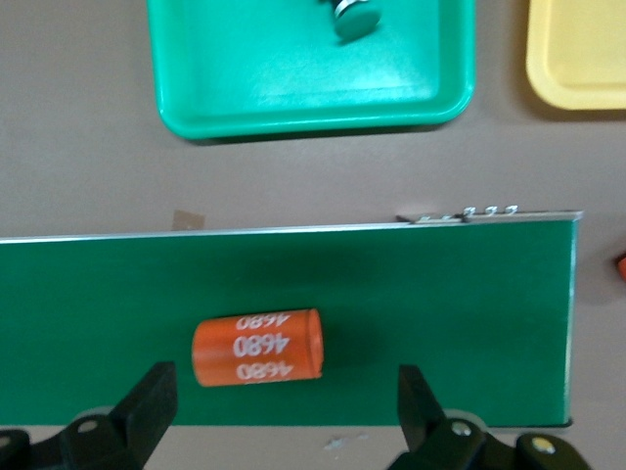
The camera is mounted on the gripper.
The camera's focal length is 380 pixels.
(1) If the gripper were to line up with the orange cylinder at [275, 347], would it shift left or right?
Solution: Left
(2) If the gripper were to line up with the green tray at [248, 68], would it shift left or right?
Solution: Left
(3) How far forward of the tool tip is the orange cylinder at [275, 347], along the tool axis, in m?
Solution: 0.063 meters
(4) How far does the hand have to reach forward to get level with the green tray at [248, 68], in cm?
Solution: 17.8 centimeters
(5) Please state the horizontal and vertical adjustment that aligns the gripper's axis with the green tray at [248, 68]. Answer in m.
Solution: 0.044 meters left, 0.183 meters up
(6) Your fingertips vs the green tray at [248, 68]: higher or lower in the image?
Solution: Lower
